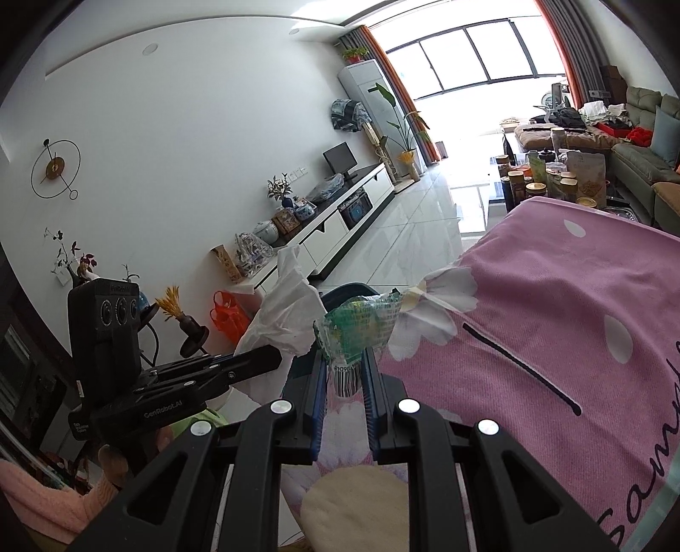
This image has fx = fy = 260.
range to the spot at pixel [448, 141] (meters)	3.2
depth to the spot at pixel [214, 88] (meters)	1.4
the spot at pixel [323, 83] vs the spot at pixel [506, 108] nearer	spot at pixel [323, 83]
